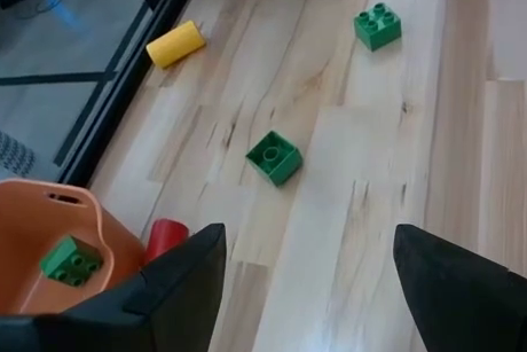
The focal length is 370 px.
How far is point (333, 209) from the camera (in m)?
0.280
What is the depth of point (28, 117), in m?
2.126
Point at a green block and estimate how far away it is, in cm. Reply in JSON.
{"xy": [69, 264], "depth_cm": 29.6}
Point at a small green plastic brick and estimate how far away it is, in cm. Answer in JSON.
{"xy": [377, 23], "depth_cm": 33.9}
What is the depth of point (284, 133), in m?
0.332
